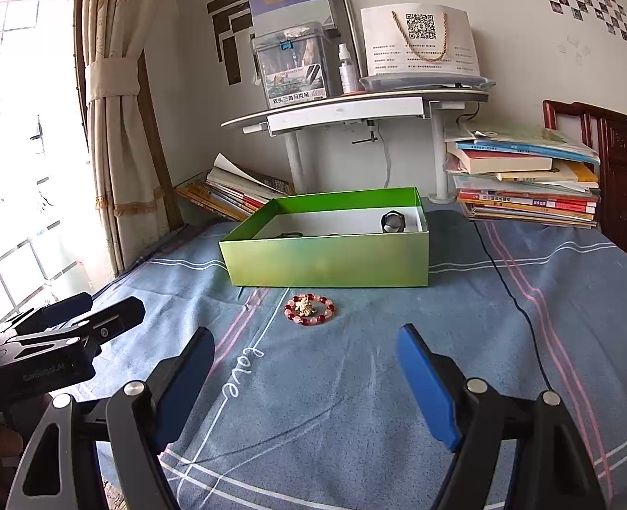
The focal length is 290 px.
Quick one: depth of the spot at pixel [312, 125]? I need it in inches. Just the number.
16.8
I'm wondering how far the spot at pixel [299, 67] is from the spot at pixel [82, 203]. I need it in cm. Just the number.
57.8
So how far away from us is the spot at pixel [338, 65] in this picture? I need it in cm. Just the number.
48.7
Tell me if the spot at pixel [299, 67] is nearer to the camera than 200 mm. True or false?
False
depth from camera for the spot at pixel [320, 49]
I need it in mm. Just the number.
459
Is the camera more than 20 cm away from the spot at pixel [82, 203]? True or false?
True
